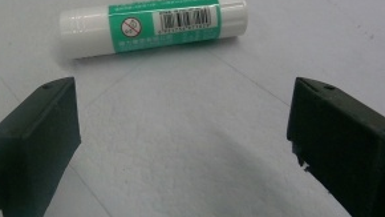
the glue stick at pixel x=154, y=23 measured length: 9.6 cm
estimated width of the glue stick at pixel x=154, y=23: 2.5 cm
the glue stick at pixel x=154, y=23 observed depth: 14.6 cm
